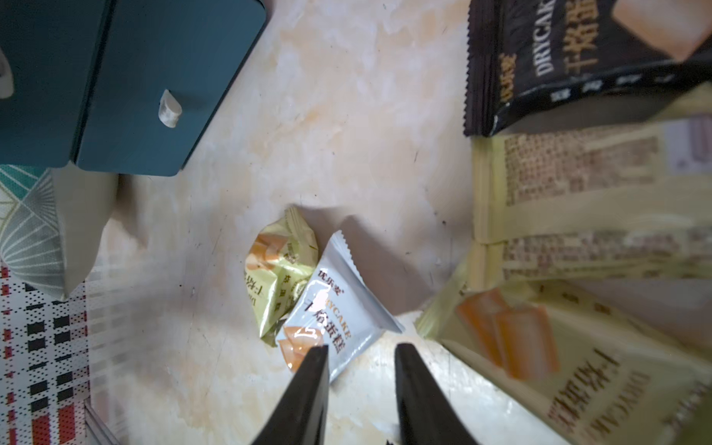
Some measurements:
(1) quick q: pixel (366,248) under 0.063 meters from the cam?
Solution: no
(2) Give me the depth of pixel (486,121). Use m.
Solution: around 0.094 meters
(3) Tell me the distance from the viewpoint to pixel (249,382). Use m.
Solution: around 0.212 meters
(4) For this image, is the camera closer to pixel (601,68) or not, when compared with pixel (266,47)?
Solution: yes
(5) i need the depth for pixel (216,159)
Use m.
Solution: around 0.233 meters
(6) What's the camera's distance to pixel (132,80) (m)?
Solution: around 0.175 meters
